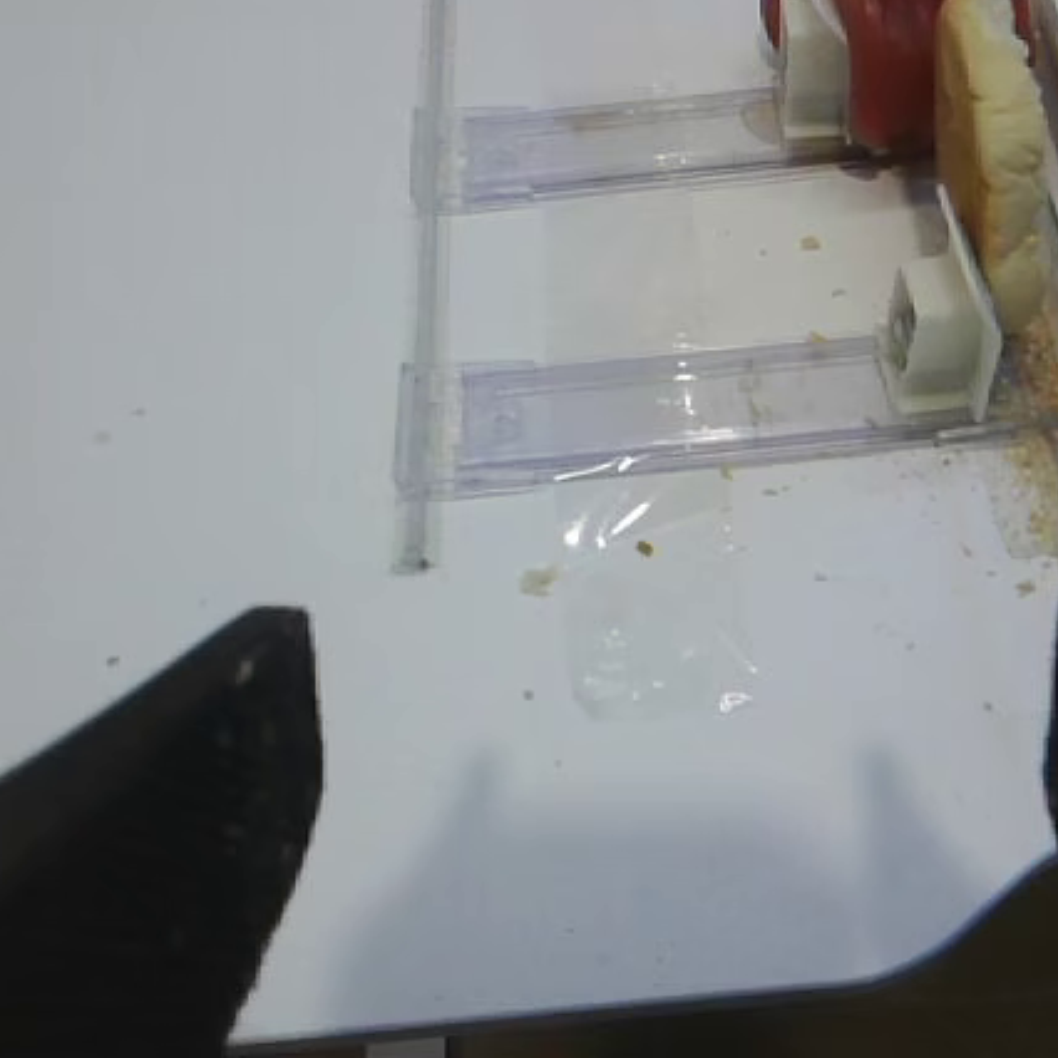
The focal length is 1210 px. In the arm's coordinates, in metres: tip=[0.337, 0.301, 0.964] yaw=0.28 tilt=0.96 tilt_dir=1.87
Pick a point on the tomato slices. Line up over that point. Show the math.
Tomato slices: at (872, 6)
Spot straight below the gripper: (698, 958)
Offset right in the image ≈ 0.051 m
Offset up in the image ≈ 0.229 m
Image right, in the arm's axes = (cos(yaw), sin(yaw)) = (cos(0.28), sin(0.28)) = (0.961, 0.276)
Image up, in the arm's axes = (-sin(yaw), cos(yaw)) = (-0.276, 0.961)
Move = offset right · image right + offset up · image up = 0.051 · (0.961, 0.276) + 0.229 · (-0.276, 0.961) = (-0.014, 0.234) m
Goal = tip + move = (0.337, 0.301) + (-0.014, 0.234) = (0.323, 0.535) m
Distance to move = √((-0.014)² + 0.234²) = 0.234 m
Lined up before the move (within 0.02 m)? 0.234 ≥ 0.02, so no
